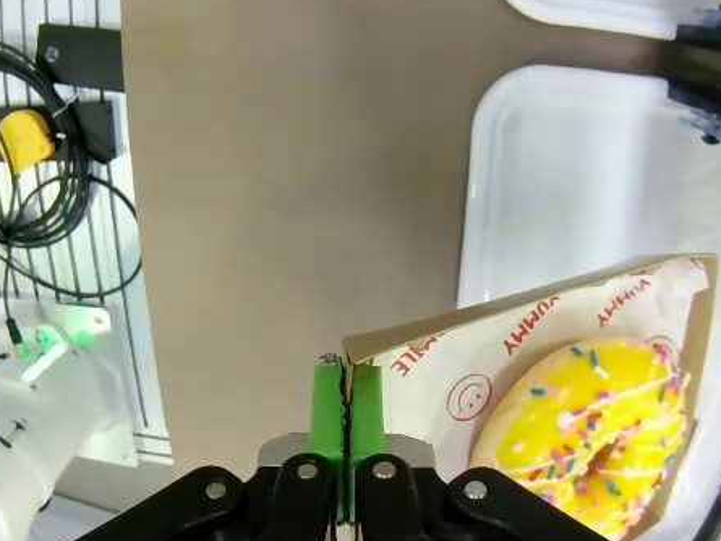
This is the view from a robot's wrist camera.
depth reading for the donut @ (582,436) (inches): 6.4
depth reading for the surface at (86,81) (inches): 19.7
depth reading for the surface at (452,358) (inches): 6.1
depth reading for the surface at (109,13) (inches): 19.2
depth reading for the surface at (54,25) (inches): 18.8
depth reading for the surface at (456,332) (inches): 6.0
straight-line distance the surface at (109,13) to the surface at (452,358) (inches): 19.7
